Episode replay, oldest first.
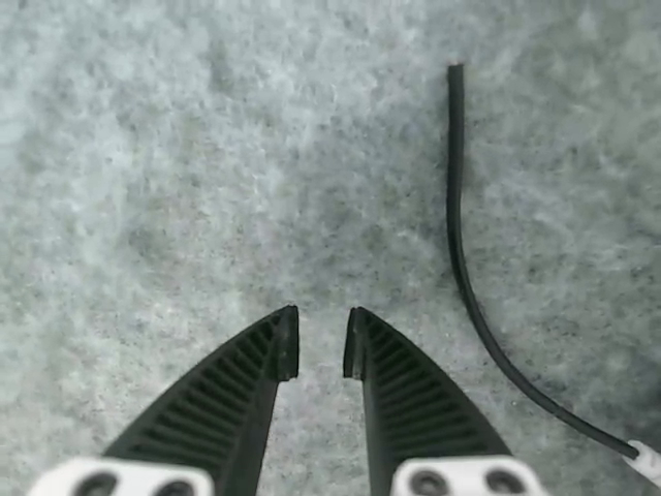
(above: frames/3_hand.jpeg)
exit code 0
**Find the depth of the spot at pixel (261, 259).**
0.134 m

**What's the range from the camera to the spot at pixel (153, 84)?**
0.122 m

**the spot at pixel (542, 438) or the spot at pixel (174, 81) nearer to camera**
The spot at pixel (174, 81)

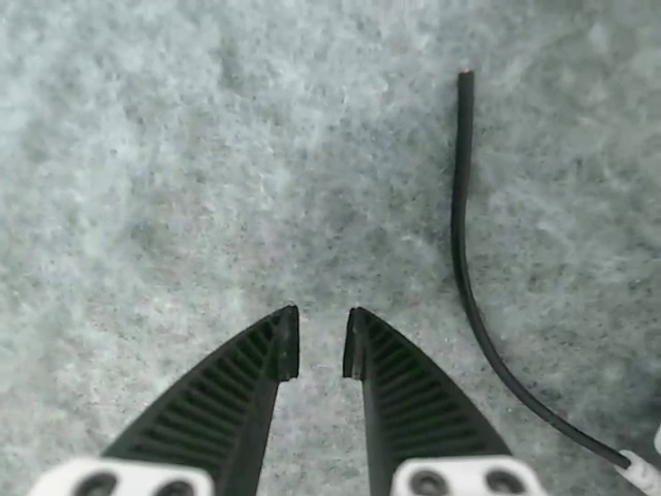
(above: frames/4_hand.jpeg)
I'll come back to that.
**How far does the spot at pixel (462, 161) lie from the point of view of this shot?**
0.125 m

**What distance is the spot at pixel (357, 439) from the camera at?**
0.147 m

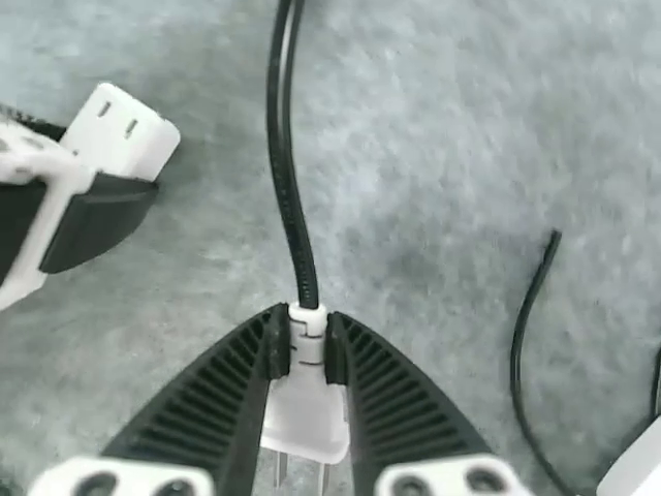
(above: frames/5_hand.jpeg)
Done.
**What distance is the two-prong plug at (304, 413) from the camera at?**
0.138 m

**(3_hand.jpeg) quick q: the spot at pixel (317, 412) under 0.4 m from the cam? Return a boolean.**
True

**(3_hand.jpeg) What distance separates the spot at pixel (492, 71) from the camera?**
0.120 m

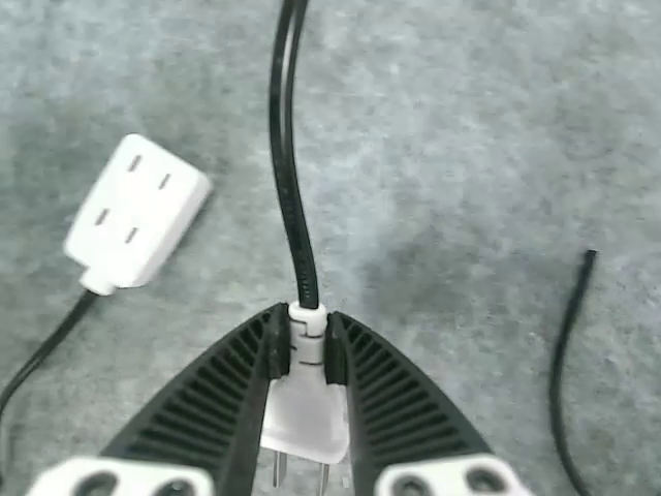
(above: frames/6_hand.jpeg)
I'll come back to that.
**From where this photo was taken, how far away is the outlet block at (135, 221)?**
0.172 m

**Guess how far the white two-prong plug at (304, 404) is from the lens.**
0.137 m

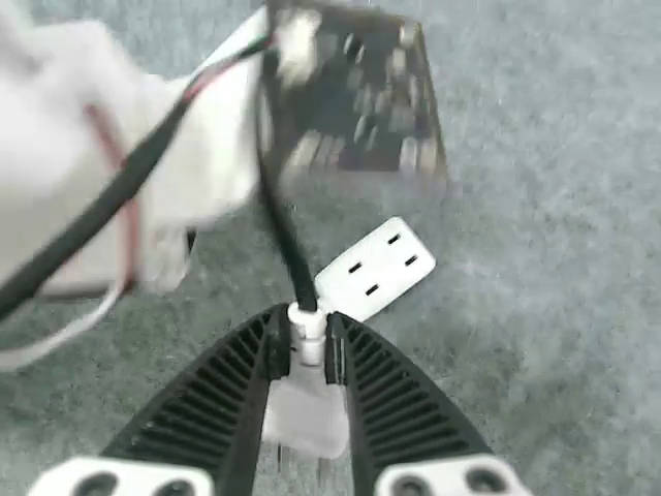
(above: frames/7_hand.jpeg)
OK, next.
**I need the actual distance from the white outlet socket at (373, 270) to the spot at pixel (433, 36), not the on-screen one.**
0.138 m

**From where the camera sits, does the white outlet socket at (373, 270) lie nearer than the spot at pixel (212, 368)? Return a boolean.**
False

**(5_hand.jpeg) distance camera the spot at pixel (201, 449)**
0.081 m

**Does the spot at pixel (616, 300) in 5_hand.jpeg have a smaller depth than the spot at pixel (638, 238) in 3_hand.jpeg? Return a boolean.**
False

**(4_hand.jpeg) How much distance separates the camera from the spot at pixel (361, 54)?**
0.120 m

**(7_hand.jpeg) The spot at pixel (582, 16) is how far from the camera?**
0.263 m

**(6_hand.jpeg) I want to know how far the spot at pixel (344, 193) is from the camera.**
0.192 m

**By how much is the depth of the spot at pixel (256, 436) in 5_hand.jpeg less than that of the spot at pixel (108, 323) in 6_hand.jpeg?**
0.086 m

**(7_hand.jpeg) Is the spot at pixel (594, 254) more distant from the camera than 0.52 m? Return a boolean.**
False

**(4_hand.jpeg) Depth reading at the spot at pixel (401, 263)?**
0.133 m

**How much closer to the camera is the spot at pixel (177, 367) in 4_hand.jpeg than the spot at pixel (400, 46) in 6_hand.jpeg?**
0.051 m

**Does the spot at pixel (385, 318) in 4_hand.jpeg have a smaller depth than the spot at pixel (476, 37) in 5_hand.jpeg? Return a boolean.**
True

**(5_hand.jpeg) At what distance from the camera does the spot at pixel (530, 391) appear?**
0.212 m

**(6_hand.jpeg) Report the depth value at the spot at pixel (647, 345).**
0.197 m

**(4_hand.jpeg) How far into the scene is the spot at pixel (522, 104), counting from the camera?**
0.123 m

